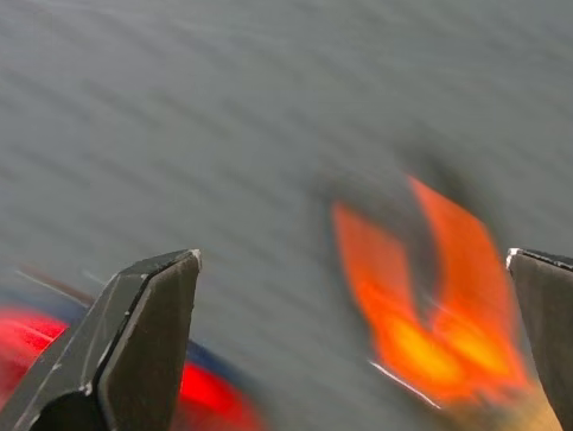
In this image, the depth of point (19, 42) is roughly sixteen centimetres.
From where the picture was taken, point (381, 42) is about eighteen centimetres away.
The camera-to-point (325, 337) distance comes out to twenty centimetres.
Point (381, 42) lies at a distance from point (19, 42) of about thirteen centimetres.
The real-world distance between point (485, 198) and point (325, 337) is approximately nine centimetres.
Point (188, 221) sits eighteen centimetres from the camera.
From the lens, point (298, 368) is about twenty centimetres away.
